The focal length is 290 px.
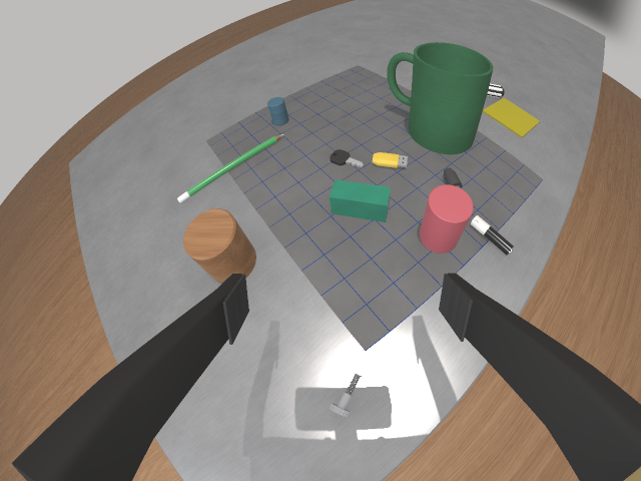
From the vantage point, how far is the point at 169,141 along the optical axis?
0.37 meters

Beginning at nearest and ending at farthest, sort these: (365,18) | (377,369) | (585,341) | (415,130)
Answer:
1. (377,369)
2. (415,130)
3. (365,18)
4. (585,341)

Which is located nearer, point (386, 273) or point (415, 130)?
point (386, 273)

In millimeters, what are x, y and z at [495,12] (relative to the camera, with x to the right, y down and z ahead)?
(523, -682, 571)

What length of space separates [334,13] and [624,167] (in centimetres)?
240.5

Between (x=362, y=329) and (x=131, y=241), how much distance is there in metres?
0.27

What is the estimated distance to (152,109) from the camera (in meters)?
0.45

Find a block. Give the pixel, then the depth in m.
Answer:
(360, 200), 0.238 m

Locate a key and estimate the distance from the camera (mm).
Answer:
(344,158), 294 mm

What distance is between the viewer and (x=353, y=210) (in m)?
0.25

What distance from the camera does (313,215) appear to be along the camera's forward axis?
0.27 metres

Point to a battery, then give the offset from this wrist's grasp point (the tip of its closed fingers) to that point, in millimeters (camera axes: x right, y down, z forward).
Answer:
(492, 234), offset (135, -31, 81)

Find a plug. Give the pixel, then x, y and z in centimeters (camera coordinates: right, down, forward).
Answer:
(390, 159), at (7.0, -8.1, 27.8)

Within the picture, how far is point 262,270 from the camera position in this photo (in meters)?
0.25

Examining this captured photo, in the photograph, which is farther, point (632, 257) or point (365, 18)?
point (632, 257)

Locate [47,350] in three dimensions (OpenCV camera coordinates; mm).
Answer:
(-1783, 717, 1212)

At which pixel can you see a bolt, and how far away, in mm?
(346, 398), 176 mm

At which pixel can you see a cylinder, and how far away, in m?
(445, 217), 0.192 m

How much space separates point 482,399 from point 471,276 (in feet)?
3.36

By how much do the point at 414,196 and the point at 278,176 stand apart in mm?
139

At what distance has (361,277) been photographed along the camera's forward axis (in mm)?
230

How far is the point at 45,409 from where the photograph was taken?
1005 millimetres

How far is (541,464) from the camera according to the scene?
679 mm
